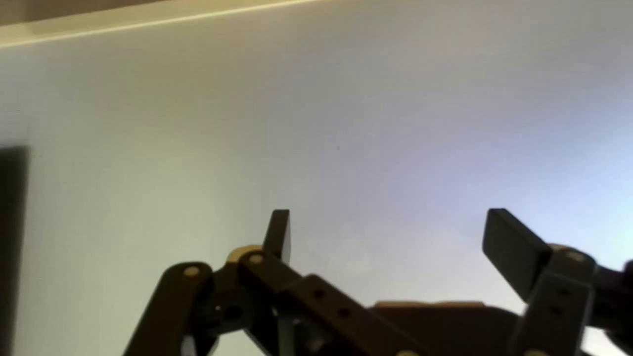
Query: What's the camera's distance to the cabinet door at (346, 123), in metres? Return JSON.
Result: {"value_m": 0.389}
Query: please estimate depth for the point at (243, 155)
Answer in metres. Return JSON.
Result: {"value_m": 0.386}
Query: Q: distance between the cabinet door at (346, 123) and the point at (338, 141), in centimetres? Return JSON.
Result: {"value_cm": 2.2}
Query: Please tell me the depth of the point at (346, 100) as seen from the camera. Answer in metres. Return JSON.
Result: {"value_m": 0.397}
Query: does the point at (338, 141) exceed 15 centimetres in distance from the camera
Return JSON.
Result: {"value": true}
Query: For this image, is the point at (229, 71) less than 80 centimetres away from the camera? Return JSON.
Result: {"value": true}
